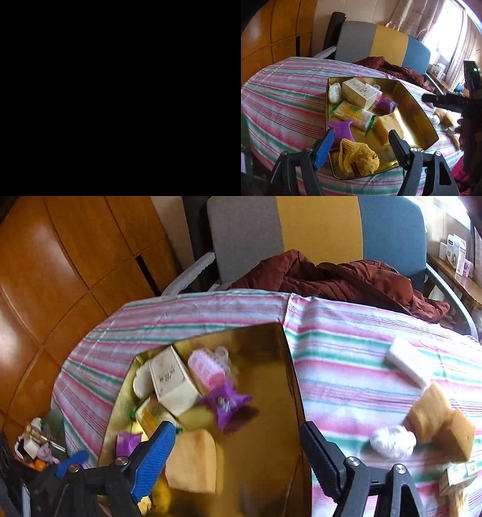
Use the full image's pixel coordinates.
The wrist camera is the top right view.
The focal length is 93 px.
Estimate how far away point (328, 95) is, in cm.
24.6
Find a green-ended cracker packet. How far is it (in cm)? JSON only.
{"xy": [352, 115], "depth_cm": 22.4}
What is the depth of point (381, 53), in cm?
85.6
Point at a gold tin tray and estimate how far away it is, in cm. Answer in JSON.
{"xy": [418, 105], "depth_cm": 26.1}
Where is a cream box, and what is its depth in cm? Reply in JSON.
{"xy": [359, 93], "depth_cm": 24.2}
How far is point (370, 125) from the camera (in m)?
0.220
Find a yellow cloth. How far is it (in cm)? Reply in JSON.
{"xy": [360, 157], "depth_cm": 12.8}
